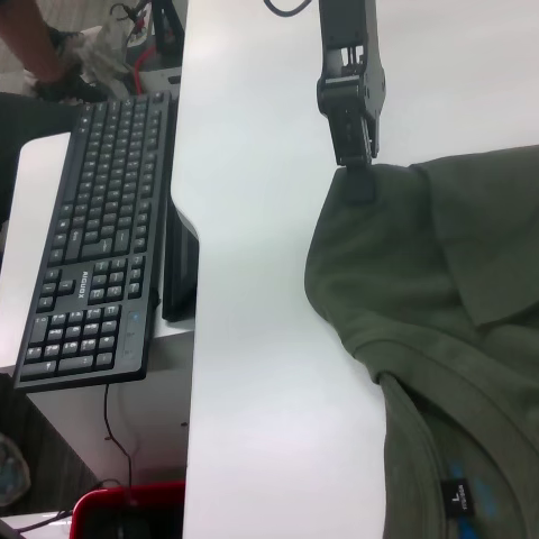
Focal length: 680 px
The estimated width of the small dark label at x=458, y=504 is 1.2cm.
